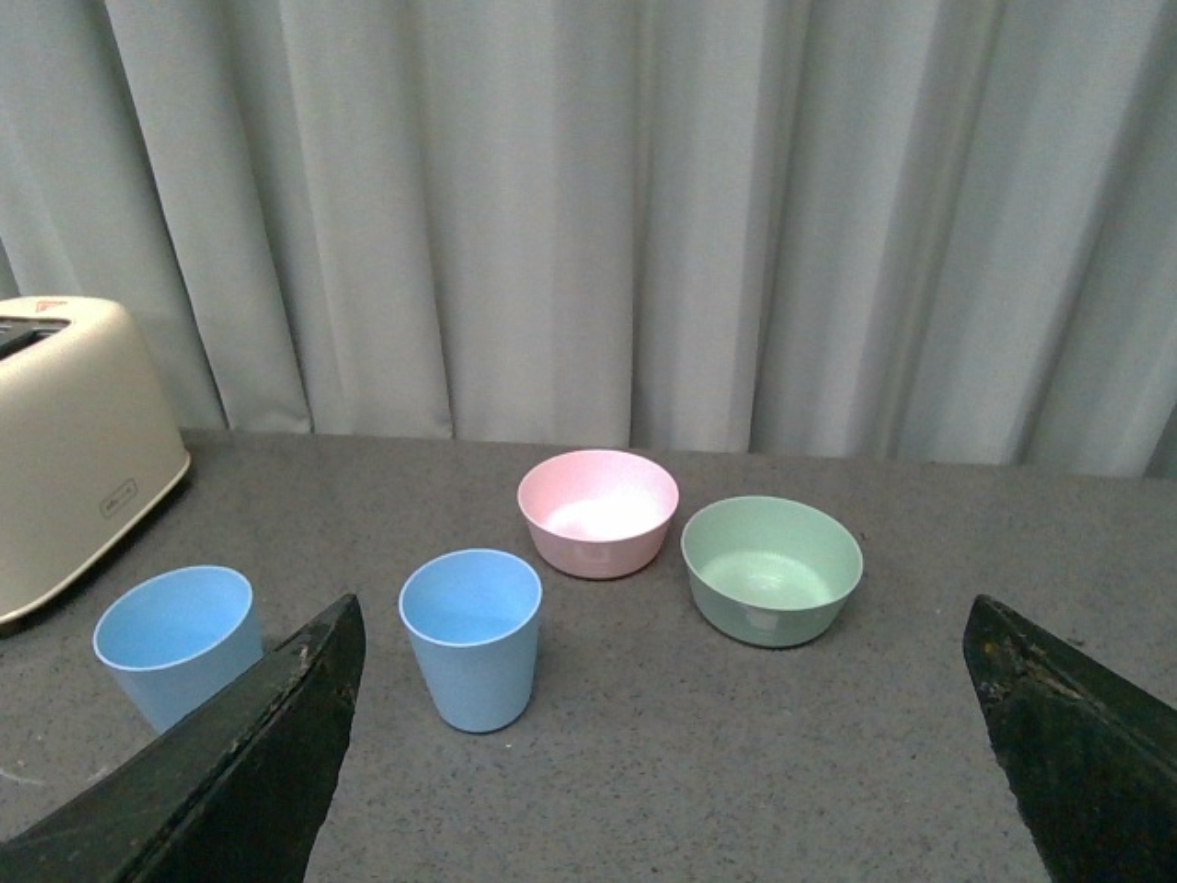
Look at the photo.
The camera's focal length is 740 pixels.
**Question:** distance from camera to the blue cup at column 471, row 602, in m? Format: JSON
**Answer:** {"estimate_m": 0.433}

**Question:** the depth at the green bowl at column 775, row 569, in m? Format: JSON
**Answer:** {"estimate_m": 0.533}

**Question:** Is the breadth of the green bowl at column 775, row 569 smaller than 0.057m? Format: JSON
**Answer:** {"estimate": false}

